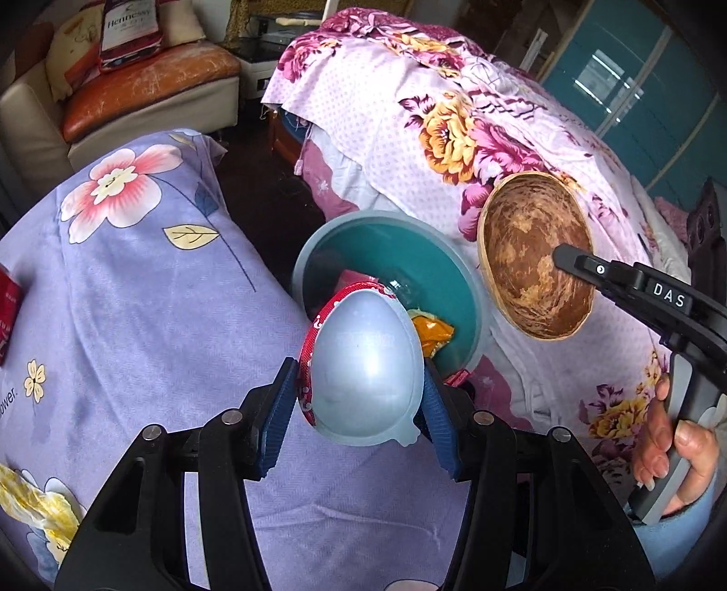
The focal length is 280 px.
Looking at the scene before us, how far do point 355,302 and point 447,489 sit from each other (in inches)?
6.53

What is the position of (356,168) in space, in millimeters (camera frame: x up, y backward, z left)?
(231, -468, -1)

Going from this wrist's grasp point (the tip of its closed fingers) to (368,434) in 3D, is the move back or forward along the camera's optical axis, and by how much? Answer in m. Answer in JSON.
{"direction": "back", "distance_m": 0.024}

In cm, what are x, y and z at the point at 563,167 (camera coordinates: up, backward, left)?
(20.7, -32.1, -33.5)

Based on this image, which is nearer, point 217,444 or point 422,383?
point 217,444

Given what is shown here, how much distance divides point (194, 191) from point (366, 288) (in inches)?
8.42

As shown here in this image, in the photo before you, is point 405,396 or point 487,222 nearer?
point 405,396

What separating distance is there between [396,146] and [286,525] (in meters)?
0.471

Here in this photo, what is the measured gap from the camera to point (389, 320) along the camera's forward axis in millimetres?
120

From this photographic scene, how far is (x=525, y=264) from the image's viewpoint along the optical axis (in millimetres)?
165

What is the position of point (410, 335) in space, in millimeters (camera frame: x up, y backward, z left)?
(-17, -114, -23)

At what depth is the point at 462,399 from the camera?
0.283 feet

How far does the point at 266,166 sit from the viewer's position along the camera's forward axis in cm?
97.7

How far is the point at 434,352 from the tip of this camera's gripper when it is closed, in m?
0.252

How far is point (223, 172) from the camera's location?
0.916 meters

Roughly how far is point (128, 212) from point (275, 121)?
62.8 centimetres

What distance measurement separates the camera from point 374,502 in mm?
153

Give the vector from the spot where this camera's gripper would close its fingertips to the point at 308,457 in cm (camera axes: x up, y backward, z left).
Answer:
(-7.1, -2.9, 3.1)

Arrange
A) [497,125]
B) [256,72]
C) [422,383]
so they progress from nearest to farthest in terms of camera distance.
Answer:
[422,383] → [497,125] → [256,72]

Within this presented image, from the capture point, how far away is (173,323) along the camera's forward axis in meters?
0.173

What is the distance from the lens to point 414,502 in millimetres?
157

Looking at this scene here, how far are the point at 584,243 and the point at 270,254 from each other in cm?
80.3

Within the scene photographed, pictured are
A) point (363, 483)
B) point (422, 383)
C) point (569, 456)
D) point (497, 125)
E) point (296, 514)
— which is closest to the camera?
point (569, 456)

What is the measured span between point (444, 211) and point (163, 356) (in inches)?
15.57

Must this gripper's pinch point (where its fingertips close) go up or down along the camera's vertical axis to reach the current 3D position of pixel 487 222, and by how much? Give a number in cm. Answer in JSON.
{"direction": "up", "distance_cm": 7.8}

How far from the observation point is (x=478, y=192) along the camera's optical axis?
0.338 meters

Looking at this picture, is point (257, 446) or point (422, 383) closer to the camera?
point (257, 446)
